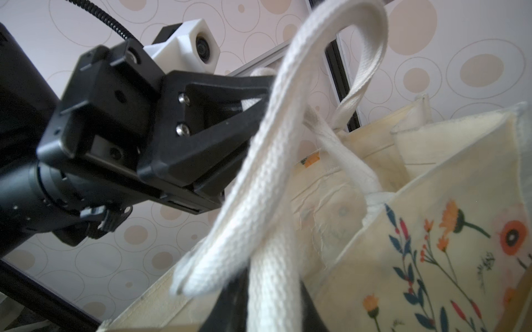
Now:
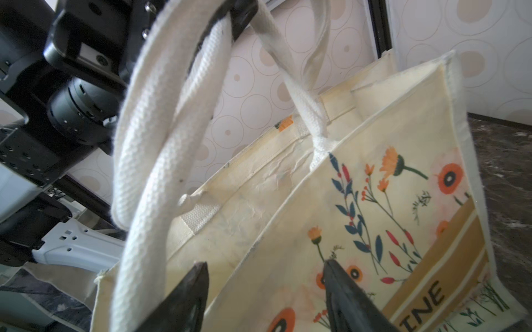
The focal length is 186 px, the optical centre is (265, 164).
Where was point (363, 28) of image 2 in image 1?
[330, 92]
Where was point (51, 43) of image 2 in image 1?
moved
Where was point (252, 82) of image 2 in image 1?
hidden
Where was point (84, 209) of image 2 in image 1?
[4, 298]
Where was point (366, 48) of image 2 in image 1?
[333, 108]
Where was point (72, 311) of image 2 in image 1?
out of view
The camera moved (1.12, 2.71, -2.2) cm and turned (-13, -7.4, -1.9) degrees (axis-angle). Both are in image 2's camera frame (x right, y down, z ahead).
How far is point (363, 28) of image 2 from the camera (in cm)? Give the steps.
Match in image 1: (330, 92)
Lens distortion: small, but non-square pixels can throw off triangulation
Depth ≈ 55.7 cm
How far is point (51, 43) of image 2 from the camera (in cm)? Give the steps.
Match in image 1: it moved, so can't triangulate
Depth ≈ 9.3 cm
